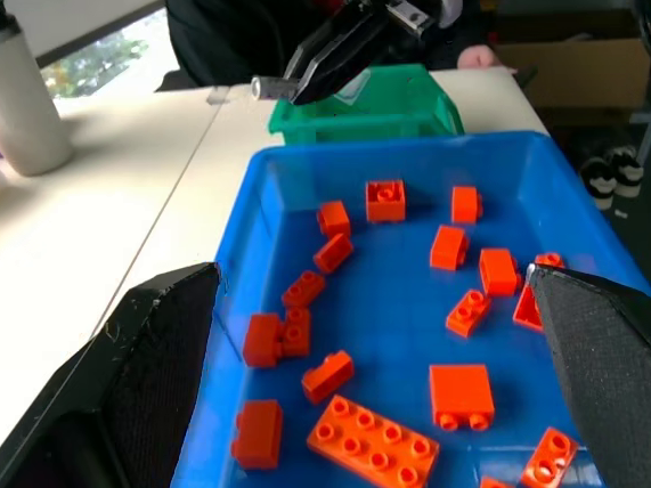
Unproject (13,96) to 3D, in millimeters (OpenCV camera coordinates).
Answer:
(-319, -151, 458)

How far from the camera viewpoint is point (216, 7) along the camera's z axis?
705 millimetres

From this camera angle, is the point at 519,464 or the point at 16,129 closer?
the point at 519,464

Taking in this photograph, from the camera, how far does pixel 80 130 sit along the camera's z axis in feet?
1.92

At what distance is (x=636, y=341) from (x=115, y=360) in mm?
75

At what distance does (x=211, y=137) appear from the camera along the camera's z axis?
0.53 m

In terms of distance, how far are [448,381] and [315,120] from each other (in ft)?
0.73

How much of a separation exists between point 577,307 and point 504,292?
21.5 cm

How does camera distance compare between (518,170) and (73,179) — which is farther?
(73,179)

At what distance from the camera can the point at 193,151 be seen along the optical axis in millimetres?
513

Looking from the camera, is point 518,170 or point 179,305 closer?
point 179,305

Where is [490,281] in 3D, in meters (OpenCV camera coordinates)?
(0.104, 0.024, 0.281)

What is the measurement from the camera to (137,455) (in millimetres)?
63

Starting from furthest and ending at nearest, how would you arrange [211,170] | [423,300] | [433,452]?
[211,170]
[423,300]
[433,452]

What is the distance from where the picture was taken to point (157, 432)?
68 millimetres

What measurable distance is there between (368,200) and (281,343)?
13.8 centimetres

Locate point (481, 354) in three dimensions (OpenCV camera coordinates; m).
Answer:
(0.090, 0.064, 0.257)

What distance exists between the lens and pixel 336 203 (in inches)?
14.06

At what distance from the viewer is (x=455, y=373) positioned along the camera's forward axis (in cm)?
23.5

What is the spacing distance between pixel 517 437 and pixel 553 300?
0.16 meters

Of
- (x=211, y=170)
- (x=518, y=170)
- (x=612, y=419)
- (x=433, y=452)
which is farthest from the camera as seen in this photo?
(x=211, y=170)

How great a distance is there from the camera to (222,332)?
0.24 meters
